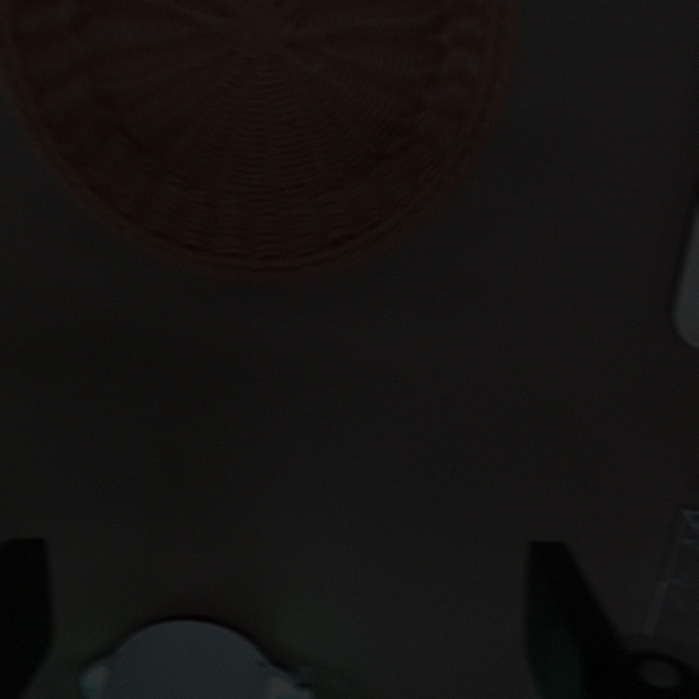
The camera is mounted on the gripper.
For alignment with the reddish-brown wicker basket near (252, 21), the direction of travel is left.
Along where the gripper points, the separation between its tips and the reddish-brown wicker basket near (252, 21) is 358 millimeters.
